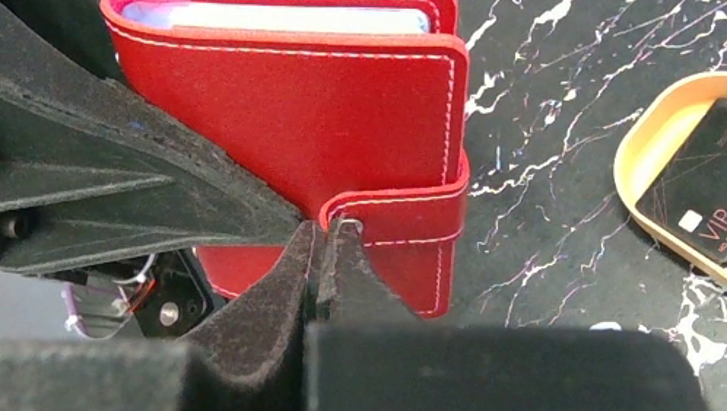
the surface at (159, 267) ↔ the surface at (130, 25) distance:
472 mm.
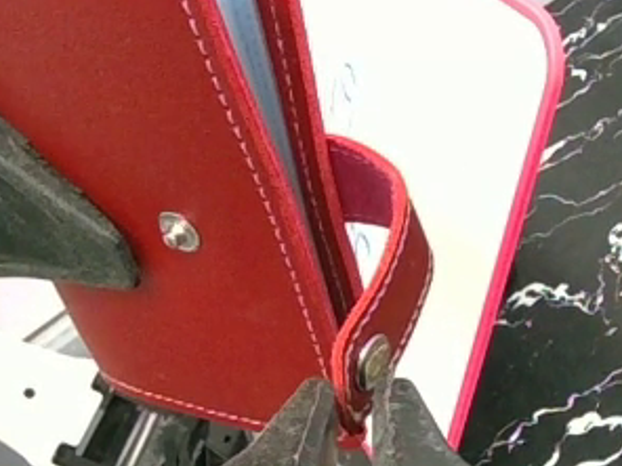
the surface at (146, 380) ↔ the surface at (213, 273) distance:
47 mm.
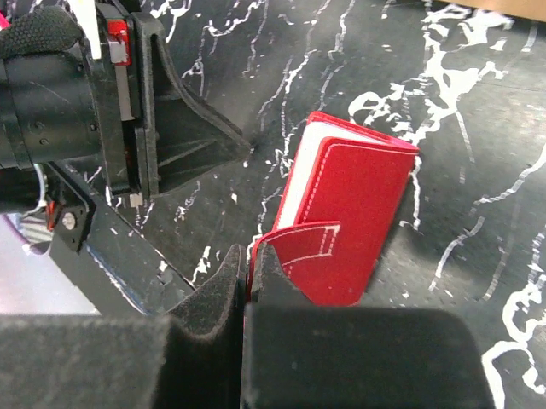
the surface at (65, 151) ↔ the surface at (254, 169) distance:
136 mm.
